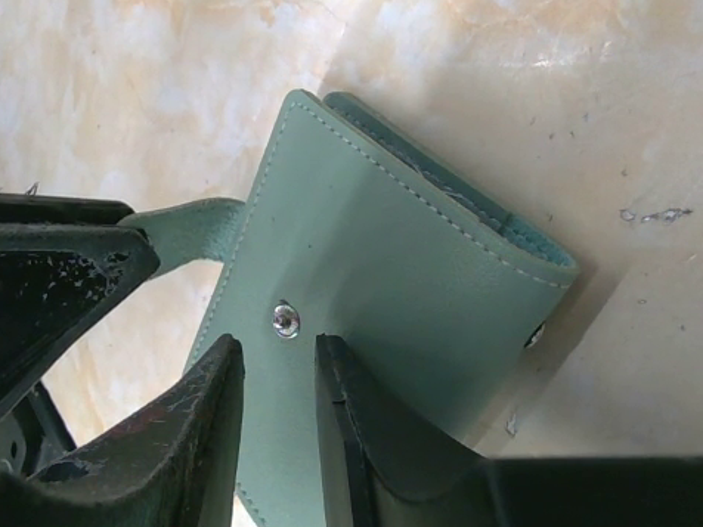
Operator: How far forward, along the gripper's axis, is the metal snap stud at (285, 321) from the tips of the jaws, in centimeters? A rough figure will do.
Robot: The metal snap stud at (285, 321): 1 cm.
